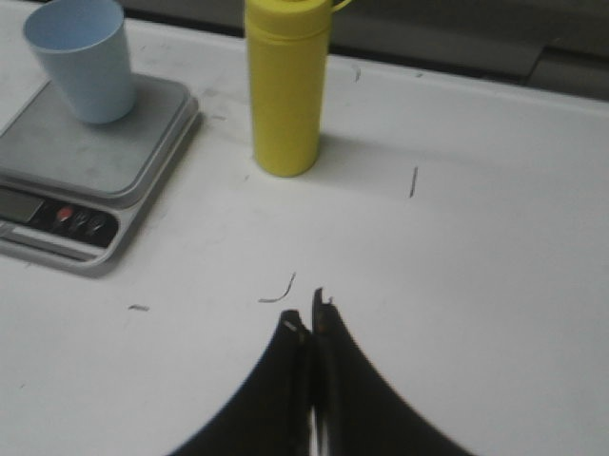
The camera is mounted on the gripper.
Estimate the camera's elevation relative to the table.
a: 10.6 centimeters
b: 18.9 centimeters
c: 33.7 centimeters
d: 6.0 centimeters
c
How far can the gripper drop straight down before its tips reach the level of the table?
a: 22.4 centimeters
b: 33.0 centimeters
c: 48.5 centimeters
a
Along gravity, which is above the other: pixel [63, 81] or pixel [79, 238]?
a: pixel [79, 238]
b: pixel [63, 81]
b
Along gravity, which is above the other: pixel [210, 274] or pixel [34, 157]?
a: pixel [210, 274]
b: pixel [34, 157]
b
